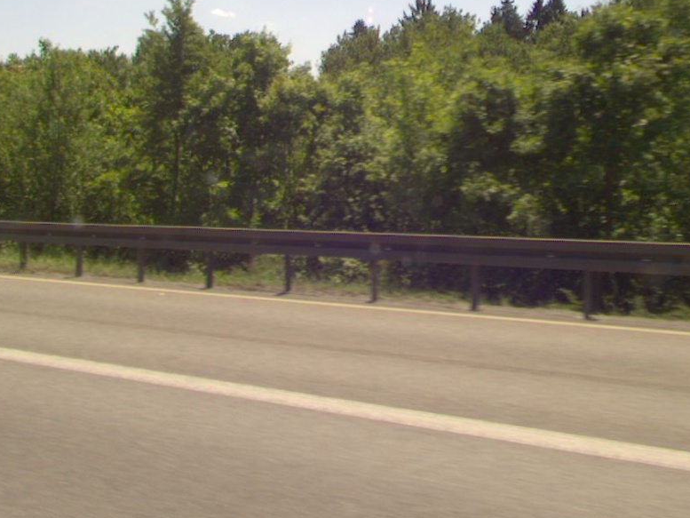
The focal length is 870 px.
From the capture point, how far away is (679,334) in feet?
26.5

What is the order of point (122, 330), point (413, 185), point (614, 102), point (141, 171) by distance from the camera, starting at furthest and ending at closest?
point (141, 171)
point (413, 185)
point (614, 102)
point (122, 330)

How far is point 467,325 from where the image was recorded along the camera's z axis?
8693 mm

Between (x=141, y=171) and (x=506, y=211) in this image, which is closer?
(x=506, y=211)

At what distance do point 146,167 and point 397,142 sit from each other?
12.6m

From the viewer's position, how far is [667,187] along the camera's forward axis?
1398 cm

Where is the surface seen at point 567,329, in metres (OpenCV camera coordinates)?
(2.12, 0.63, 8.41)

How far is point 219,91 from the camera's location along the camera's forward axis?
22707 millimetres

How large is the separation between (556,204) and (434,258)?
7087 millimetres

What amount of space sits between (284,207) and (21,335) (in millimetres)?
15931

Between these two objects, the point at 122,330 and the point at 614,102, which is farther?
the point at 614,102

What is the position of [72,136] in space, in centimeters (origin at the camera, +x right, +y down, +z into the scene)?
(-738, -320, 2341)

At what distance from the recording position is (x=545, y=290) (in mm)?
15807

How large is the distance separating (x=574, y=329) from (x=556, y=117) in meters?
5.45

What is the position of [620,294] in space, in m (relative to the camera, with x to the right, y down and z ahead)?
(5.65, 0.69, 18.05)

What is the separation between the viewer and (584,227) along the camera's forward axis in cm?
1524

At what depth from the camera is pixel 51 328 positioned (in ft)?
28.1

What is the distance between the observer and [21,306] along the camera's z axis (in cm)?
999

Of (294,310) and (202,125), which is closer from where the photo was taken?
(294,310)

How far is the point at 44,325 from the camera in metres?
8.69

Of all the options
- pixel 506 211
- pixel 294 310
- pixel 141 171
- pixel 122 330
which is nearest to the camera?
pixel 122 330

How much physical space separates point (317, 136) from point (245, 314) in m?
12.7

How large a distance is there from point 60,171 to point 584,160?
13854 mm
